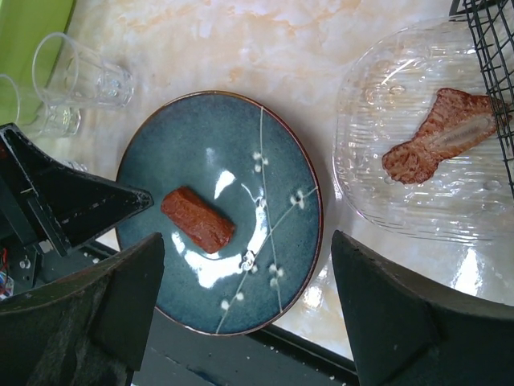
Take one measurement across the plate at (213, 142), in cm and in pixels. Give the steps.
Real size: about 20.8 cm
Opposite edges: (158, 110), (282, 313)
Size in the image = sqrt((282 - 158)^2 + (313 - 110)^2) = 238 px
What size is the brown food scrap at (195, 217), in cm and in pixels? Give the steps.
Real size: about 7.0 cm
Opposite edges: (167, 195), (227, 244)
Size in the image = sqrt((227 - 167)^2 + (244 - 195)^2) = 77 px
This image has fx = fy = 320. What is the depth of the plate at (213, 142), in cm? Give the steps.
Depth = focal length * real size / size in the image = 320 * 20.8 / 238 = 28.0 cm
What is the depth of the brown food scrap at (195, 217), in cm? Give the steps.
Depth = focal length * real size / size in the image = 320 * 7.0 / 77 = 29.1 cm
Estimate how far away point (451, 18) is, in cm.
21.2
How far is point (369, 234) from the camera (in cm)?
24.3
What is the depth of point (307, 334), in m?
0.267
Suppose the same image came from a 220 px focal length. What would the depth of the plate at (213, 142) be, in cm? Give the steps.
Depth = focal length * real size / size in the image = 220 * 20.8 / 238 = 19.2 cm
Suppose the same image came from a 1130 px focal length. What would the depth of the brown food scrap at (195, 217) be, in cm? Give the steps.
Depth = focal length * real size / size in the image = 1130 * 7.0 / 77 = 102.7 cm
